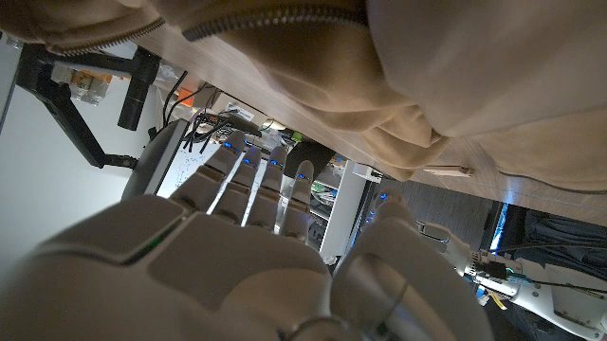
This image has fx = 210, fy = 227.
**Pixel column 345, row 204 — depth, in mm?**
2116 mm

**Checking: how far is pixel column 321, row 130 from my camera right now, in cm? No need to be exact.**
58 cm

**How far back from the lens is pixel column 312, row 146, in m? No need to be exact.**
1.04 m

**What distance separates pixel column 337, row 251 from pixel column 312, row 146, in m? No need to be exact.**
1.49 m

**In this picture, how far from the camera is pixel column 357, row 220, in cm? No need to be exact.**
228 cm

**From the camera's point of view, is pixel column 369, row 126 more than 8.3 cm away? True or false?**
true

